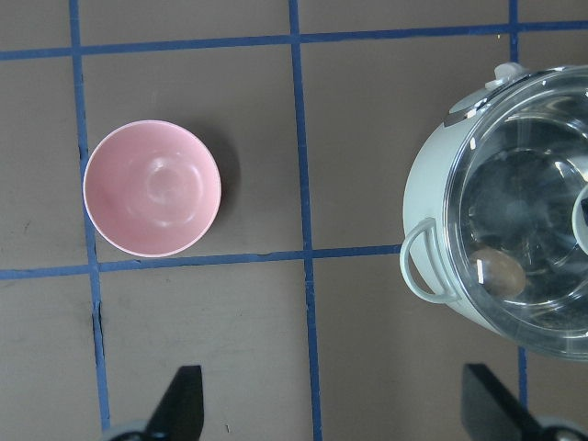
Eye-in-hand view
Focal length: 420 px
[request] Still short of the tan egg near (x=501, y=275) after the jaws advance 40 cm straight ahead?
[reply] No.
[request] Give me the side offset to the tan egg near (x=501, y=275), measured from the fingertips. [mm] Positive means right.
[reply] 186
